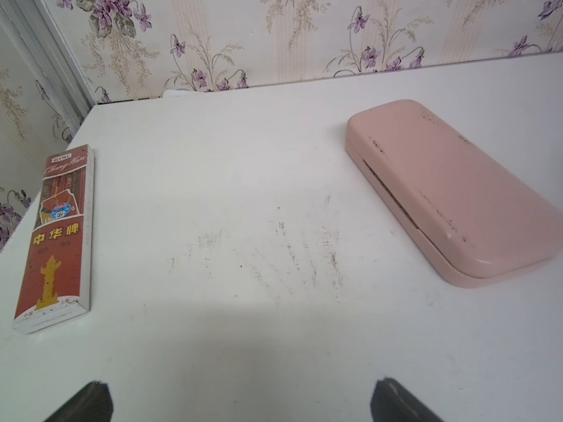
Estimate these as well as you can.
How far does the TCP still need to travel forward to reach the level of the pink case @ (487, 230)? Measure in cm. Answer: Still 9.0 centimeters.
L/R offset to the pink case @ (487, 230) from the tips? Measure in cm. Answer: That's 14.9 centimeters right.
